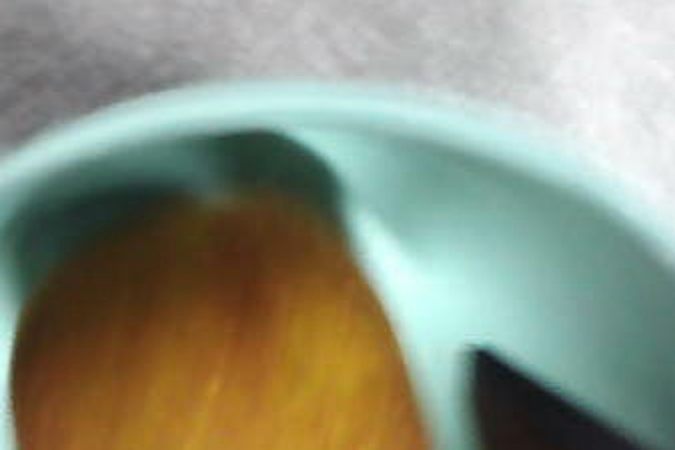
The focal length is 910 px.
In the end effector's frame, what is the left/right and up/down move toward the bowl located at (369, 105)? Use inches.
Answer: right by 0.9 in and up by 1.1 in
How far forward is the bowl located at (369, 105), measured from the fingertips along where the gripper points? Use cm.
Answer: approx. 3.3 cm
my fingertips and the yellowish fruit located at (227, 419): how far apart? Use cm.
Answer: approx. 2.2 cm
